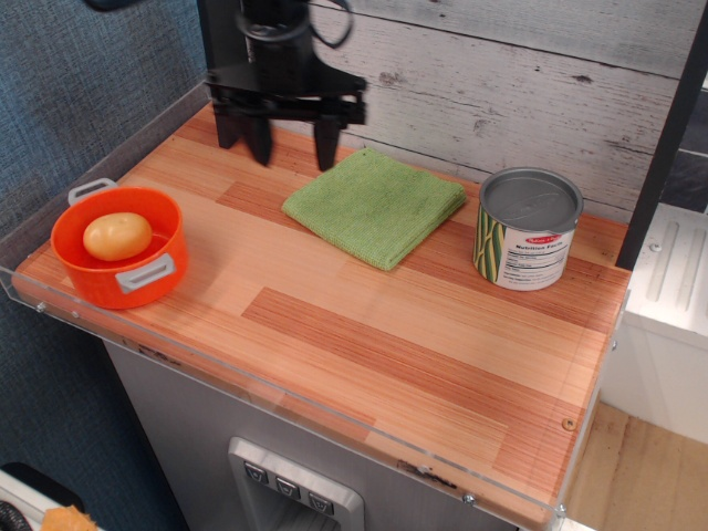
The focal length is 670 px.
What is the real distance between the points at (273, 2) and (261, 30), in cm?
2.0
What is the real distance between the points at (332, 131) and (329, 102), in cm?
1.8
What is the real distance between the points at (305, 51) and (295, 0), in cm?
4.3
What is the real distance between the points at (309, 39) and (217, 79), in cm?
6.3
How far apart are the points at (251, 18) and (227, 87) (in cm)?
5.8
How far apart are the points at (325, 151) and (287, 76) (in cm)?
6.1
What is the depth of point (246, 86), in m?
0.419
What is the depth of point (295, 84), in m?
0.408
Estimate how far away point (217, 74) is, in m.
0.428
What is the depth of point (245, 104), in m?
0.431
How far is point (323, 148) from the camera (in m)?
0.446
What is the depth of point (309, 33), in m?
0.417
